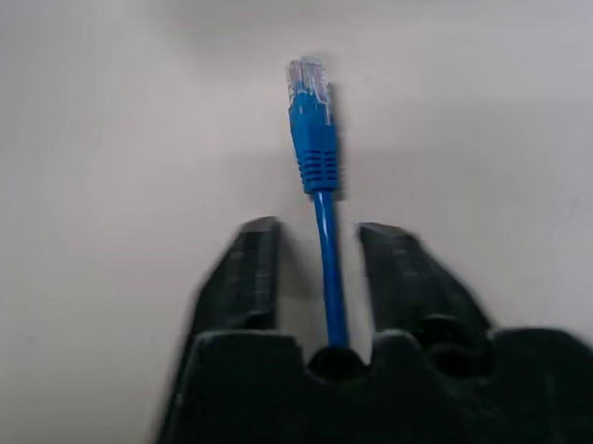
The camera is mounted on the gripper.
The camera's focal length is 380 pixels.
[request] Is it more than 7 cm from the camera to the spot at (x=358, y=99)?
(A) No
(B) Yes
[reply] B
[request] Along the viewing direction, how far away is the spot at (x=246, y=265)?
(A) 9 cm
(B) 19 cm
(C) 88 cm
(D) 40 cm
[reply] A
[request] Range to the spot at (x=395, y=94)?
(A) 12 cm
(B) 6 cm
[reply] A
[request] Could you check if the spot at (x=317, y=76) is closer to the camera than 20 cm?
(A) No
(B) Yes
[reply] B
